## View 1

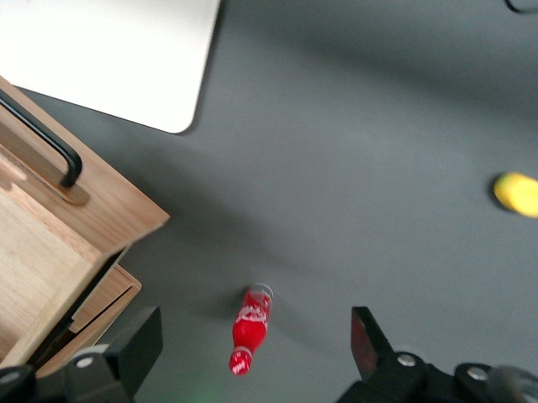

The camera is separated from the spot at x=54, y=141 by 28.7 cm.
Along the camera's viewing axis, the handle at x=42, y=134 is 28.3 cm out.
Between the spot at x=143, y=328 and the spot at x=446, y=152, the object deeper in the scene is the spot at x=446, y=152.
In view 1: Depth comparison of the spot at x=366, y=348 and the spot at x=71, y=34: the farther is the spot at x=71, y=34.
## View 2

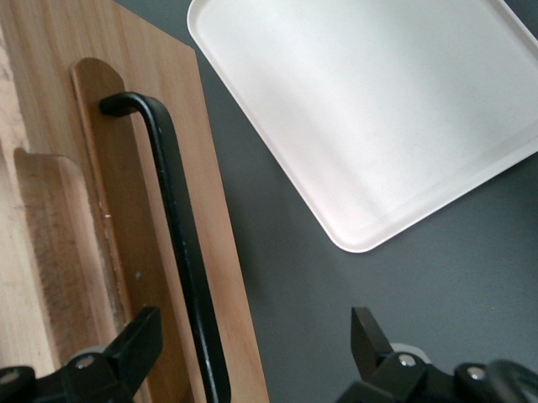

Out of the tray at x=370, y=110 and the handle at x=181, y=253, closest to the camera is the handle.
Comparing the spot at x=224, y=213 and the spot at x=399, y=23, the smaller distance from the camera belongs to the spot at x=224, y=213.
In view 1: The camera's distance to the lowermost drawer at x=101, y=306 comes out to 51.8 cm.
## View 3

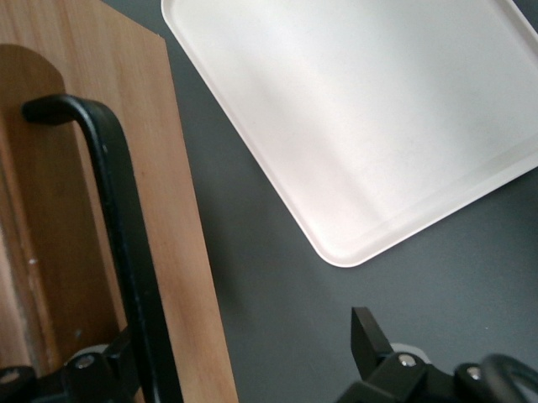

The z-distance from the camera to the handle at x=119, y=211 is 10.2 cm.
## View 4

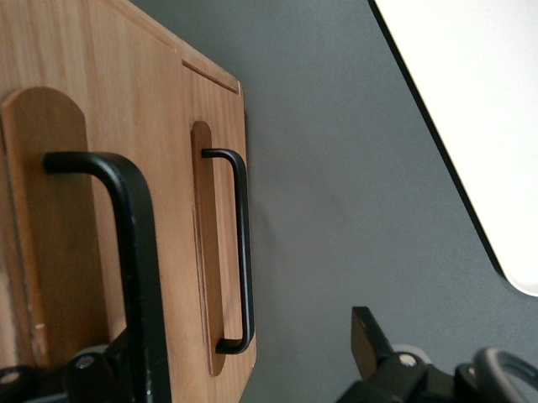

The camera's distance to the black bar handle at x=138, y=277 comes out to 10.3 cm.
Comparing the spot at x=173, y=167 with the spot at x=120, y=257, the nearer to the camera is the spot at x=120, y=257.
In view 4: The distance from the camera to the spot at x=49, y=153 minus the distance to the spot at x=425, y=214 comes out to -23.6 cm.
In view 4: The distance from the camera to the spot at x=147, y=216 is 11.0 cm.
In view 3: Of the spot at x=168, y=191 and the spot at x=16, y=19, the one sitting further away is the spot at x=168, y=191.
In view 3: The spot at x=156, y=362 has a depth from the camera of 10.8 cm.
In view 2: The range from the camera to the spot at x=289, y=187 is 40.8 cm.
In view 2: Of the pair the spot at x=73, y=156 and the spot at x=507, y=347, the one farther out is the spot at x=507, y=347.
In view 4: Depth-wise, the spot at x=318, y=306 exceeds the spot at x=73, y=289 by 26.7 cm.
